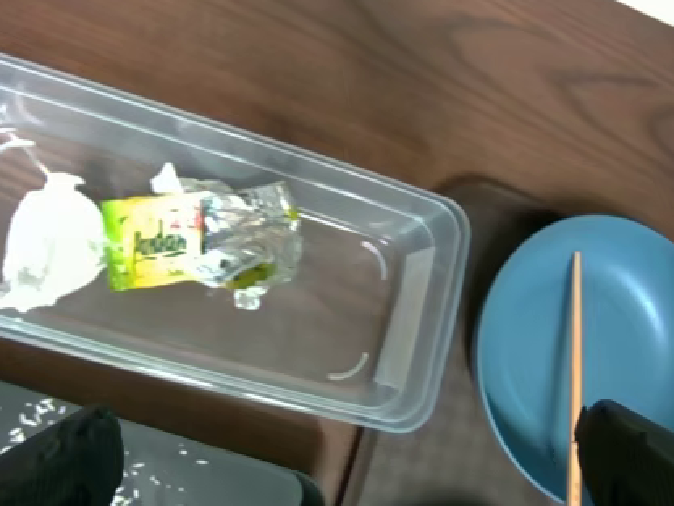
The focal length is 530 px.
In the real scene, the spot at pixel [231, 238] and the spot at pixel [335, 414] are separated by 11 centimetres, point to point.
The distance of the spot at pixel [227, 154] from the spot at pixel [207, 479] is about 21 centimetres.
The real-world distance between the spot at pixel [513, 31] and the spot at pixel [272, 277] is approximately 33 centimetres.
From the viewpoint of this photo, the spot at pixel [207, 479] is 34 centimetres away.
